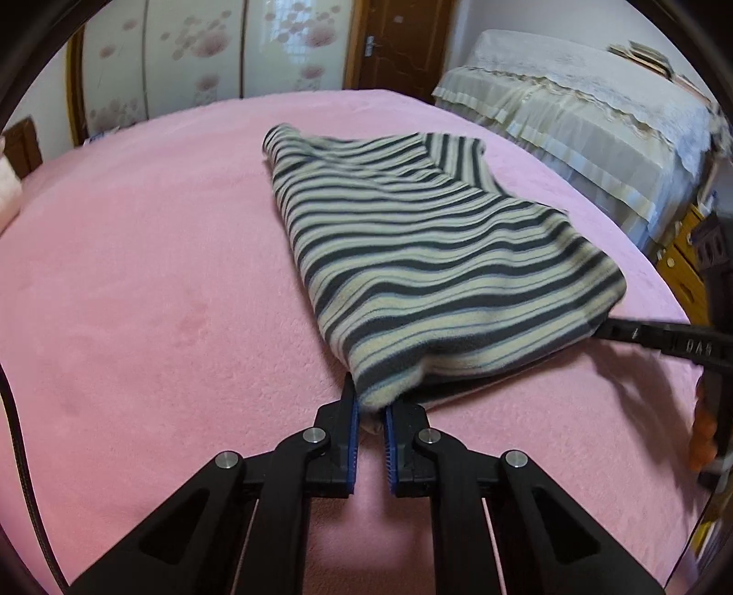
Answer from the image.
**Question:** Is the pink plush bedspread located at (138,284) at less than 10 cm from the camera?
**Answer:** No

**Question:** Depth of the striped fleece garment located at (440,256) from the viewer? Round it.
**Answer:** Roughly 17 cm

**Question:** I'm checking: pixel (203,161) further than 20 cm from the camera?
**Answer:** Yes

**Question:** Let me know the depth of pixel (380,142). Round it.
**Answer:** Roughly 28 cm

**Question:** In terms of depth, which comes first from the camera: pixel (222,328) or pixel (338,152)?
**Answer:** Pixel (222,328)

**Question:** Is the gap between the camera and pixel (580,313) smaller than 10 cm?
**Answer:** No

